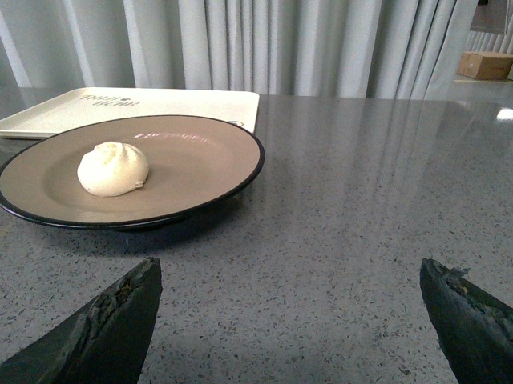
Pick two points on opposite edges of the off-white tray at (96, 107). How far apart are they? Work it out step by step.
True span ≈ 40.1 cm
Opposite edges: (13, 114), (257, 107)
Apparent span = √((257 − 13)² + (114 − 107)²) = 244 px
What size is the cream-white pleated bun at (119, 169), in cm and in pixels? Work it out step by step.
True span ≈ 5.7 cm
Opposite edges: (78, 169), (148, 169)
Apparent span = 148 − 78 = 70 px
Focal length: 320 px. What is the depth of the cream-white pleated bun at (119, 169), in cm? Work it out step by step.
Depth = focal length × true span ÷ apparent span = 320 × 5.7 ÷ 70 = 26.1 cm
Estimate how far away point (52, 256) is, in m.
0.242
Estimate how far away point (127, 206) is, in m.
0.256
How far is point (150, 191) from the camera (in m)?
0.283
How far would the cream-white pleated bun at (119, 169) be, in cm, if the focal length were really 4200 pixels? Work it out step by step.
Depth = focal length × true span ÷ apparent span = 4200 × 5.7 ÷ 70 = 342.0 cm
